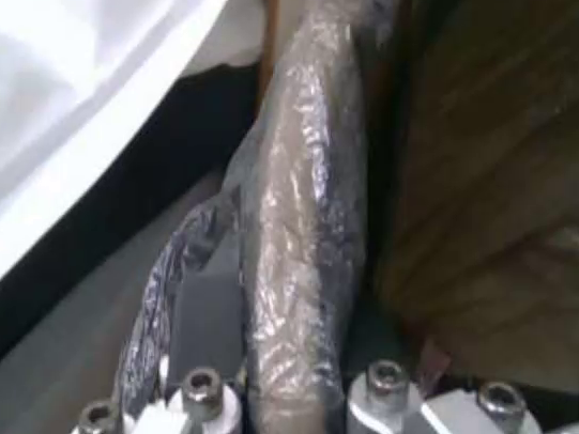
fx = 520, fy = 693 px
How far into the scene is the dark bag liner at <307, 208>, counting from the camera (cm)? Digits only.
11.0

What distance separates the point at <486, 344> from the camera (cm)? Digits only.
23.1

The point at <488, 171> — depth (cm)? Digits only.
20.5

